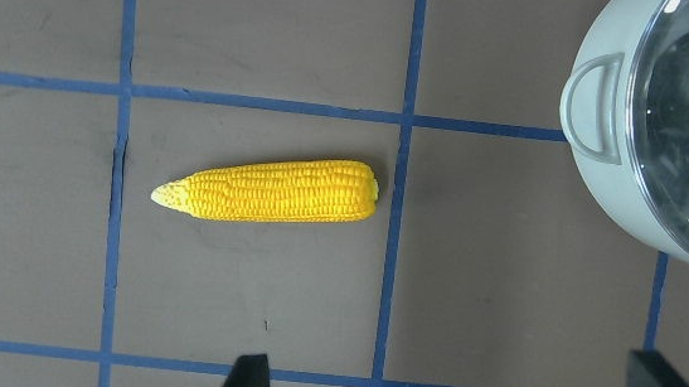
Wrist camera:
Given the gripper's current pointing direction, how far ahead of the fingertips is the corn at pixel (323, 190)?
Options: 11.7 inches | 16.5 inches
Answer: 11.7 inches
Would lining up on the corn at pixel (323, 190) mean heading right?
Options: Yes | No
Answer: No
